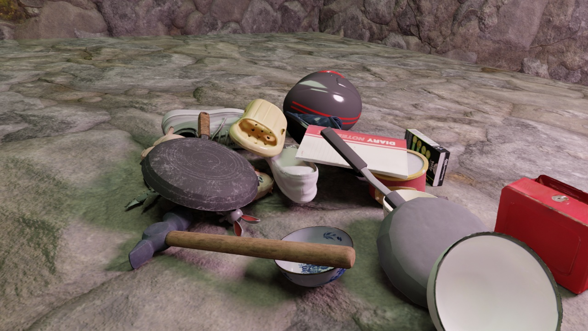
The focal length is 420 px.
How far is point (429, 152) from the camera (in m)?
0.958
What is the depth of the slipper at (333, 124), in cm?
97.6
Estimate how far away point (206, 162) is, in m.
0.818
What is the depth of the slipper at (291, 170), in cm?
85.7
